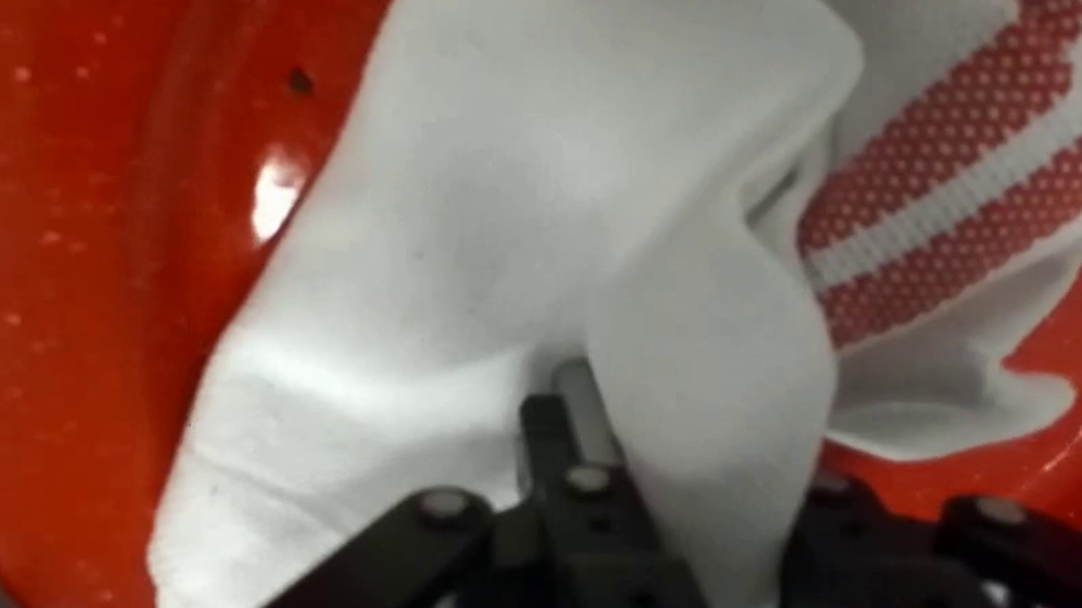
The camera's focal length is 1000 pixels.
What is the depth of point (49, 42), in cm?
13.2
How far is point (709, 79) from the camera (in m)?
0.138
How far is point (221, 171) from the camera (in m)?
0.155
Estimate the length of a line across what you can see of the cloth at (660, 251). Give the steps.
Actual size: about 13.1 cm
Opposite edges: (347, 126), (1060, 411)
Size in pixels = sqrt((1060 - 347)^2 + (411 - 126)^2) = 768 px
